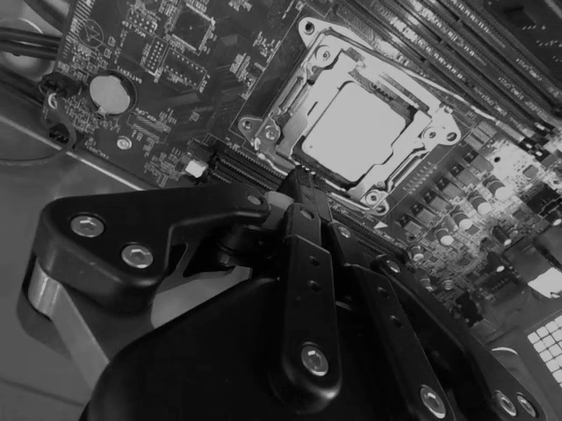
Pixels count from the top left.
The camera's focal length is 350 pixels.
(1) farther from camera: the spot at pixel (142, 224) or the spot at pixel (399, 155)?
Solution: The spot at pixel (399, 155).
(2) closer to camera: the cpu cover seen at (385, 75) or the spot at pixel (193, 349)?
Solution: Pretty sure it's the spot at pixel (193, 349).
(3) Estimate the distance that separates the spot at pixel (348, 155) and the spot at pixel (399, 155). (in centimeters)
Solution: ~2.8 cm
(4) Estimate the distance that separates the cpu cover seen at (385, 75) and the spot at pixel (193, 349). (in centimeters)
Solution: Looks like 15.3 cm.
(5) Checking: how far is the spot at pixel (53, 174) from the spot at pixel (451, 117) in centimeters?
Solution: My estimate is 20.4 cm.
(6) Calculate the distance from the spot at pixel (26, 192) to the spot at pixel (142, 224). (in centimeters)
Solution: Roughly 11.4 cm in a straight line.
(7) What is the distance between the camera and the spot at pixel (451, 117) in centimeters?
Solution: Somewhere near 17.9 cm.
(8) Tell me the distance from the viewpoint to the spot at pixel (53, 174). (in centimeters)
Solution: Somewhere near 17.2 cm.
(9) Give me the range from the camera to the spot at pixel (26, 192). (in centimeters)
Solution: That's 15.6 cm.
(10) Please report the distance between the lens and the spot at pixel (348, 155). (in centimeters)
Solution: Roughly 18.5 cm.
